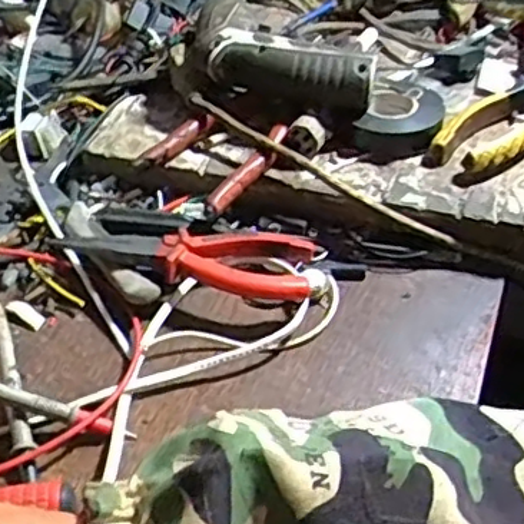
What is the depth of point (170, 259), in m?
0.469
